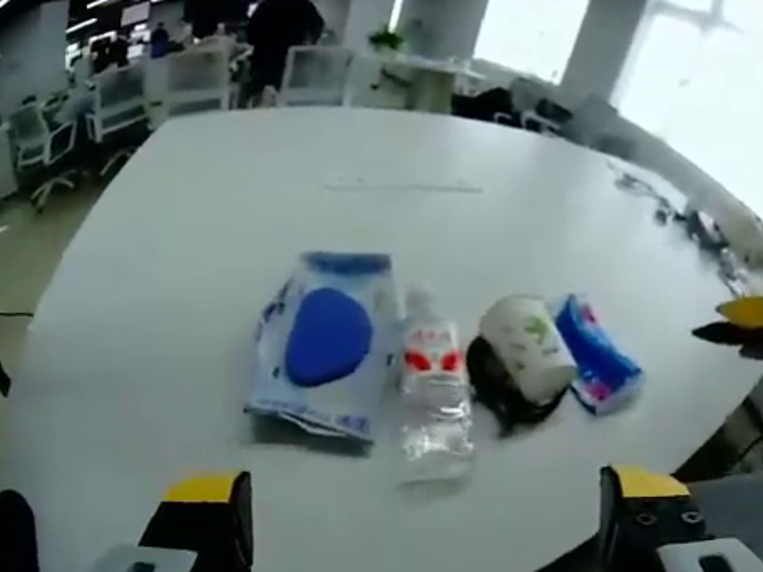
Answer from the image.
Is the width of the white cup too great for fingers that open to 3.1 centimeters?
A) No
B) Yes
B)

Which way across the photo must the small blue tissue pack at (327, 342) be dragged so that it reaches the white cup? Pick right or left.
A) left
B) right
B)

